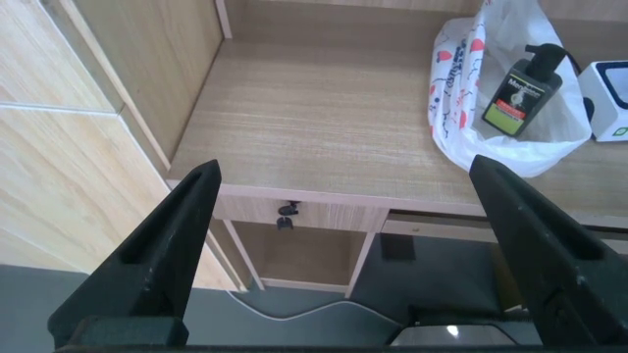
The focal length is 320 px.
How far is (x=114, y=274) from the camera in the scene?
3.04 inches

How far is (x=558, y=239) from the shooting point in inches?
3.52

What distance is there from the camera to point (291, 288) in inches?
39.69

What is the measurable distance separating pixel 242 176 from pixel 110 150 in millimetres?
160

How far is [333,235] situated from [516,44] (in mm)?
658

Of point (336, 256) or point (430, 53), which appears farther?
point (336, 256)

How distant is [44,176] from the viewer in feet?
1.519

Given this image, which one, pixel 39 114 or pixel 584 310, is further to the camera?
pixel 39 114

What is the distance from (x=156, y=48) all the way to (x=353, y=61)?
31.8cm

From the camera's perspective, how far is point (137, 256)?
0.086 metres

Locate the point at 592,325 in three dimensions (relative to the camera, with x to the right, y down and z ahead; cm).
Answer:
(6.2, 3.2, 7.2)

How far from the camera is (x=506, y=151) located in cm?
37.2

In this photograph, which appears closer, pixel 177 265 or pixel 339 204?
pixel 177 265

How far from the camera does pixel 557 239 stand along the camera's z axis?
89mm

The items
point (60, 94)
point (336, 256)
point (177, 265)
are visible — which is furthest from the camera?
point (336, 256)

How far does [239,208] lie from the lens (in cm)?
49.1

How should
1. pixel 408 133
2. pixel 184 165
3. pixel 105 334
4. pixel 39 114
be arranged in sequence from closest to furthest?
1. pixel 105 334
2. pixel 39 114
3. pixel 184 165
4. pixel 408 133

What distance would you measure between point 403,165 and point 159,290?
400 millimetres

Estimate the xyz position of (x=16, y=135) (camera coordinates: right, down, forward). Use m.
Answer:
(-0.355, -0.056, 0.385)

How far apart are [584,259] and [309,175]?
356 millimetres

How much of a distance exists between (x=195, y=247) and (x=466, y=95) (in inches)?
16.34

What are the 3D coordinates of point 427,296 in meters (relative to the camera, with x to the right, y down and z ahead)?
(0.348, 0.352, 1.004)

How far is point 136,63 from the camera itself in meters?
0.348
